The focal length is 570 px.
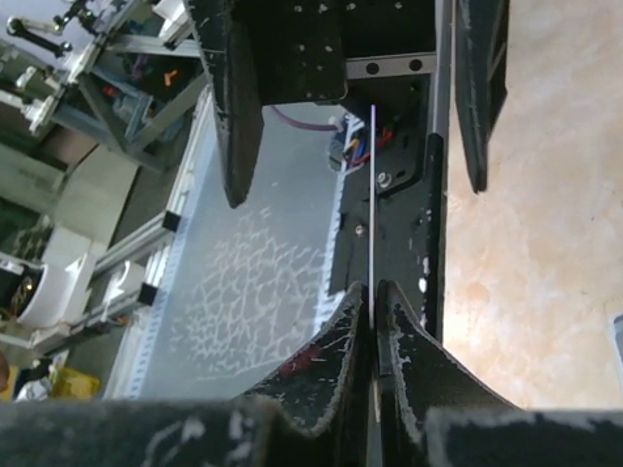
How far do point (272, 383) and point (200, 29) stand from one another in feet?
0.513

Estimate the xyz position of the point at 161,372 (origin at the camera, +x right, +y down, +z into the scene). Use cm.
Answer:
(-17.6, 16.6, 71.6)

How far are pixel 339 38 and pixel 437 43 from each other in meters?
0.047

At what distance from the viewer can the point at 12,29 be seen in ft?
9.007

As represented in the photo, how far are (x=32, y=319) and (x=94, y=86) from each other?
3.115 metres

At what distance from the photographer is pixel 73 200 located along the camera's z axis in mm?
5672

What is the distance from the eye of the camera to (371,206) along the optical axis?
1.636 ft

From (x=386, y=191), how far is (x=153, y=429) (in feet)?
1.550

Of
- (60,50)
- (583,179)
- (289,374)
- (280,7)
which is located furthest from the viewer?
(60,50)

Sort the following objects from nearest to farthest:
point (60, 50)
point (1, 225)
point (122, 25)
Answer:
point (60, 50)
point (122, 25)
point (1, 225)

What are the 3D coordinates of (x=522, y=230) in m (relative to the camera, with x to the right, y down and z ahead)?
(0.143, -0.002, 0.367)

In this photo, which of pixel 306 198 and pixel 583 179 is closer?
pixel 583 179

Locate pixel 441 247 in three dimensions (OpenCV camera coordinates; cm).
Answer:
(10.2, 1.1, 43.2)

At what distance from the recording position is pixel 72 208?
5632 mm

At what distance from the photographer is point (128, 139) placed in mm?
4317

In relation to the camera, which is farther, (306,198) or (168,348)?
(168,348)

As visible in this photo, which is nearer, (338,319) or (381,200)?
(338,319)

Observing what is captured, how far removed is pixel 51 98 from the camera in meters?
3.323

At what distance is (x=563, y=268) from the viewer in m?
0.330

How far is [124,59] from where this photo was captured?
396.4 centimetres

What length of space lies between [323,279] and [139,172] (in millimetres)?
4813

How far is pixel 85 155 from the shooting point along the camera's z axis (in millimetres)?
6072

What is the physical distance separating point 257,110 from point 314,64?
0.035 m
